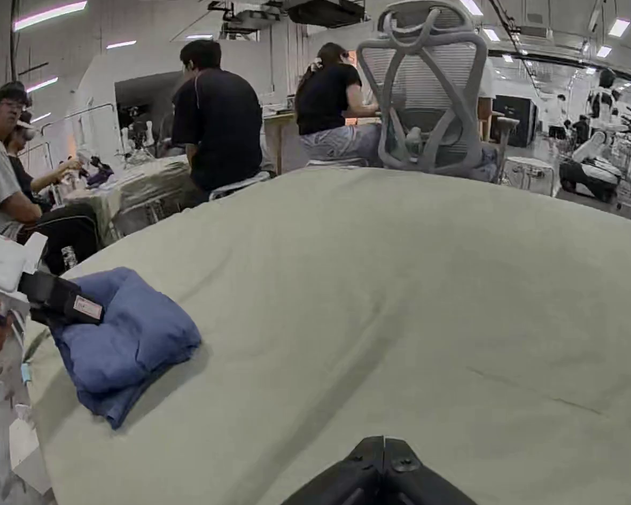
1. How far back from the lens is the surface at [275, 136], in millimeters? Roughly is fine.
I'd estimate 2456mm.
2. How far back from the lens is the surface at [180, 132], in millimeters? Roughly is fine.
I'd estimate 1223mm.
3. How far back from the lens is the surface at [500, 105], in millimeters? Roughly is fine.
I'd estimate 5472mm.
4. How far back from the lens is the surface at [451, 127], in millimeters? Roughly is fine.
I'd estimate 1053mm.
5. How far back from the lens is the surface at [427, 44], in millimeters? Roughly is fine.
I'd estimate 864mm.
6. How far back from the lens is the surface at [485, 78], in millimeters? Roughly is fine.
I'd estimate 896mm.
